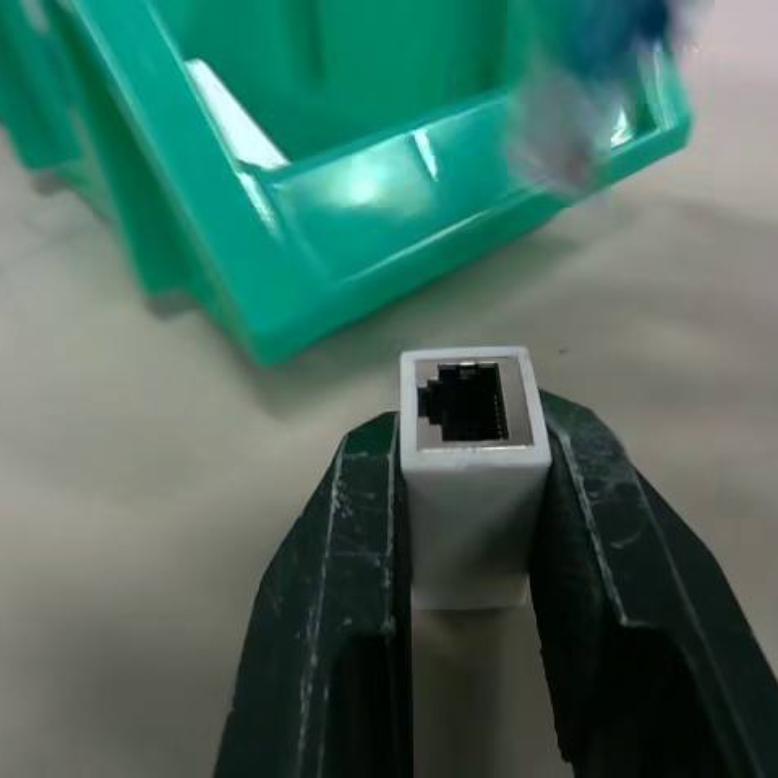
Question: I'm curious how wide the white coupler @ (470, 461) is. [centimetres] Leave out the unit.
Answer: 1.7

Question: Checking: how far is the white coupler @ (470, 461) from my camera right now in centimetres? Leave out the unit.
Answer: 7.5

Question: How long is the white coupler @ (470, 461), measured along its longest visible side in centimetres? Leave out the unit.
Answer: 3.8

